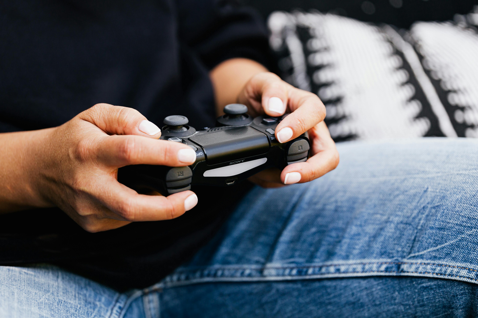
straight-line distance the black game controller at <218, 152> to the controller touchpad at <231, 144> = 13 mm.
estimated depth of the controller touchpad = 309 mm.
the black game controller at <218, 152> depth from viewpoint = 302 mm.
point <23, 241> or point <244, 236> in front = Point <23, 241>.
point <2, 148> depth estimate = 331 mm.
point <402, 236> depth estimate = 354 mm.
